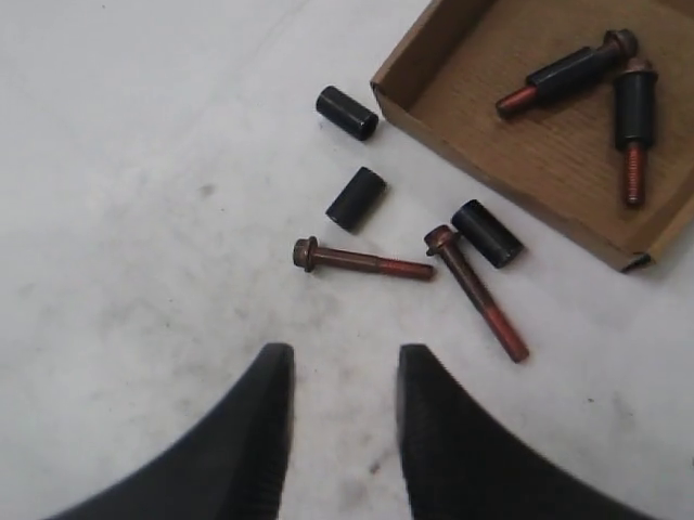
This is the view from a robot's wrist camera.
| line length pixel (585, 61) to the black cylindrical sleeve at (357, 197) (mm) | 131 |
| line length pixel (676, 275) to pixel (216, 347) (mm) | 233 |
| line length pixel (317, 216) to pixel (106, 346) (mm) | 145 |
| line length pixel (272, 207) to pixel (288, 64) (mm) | 92 |
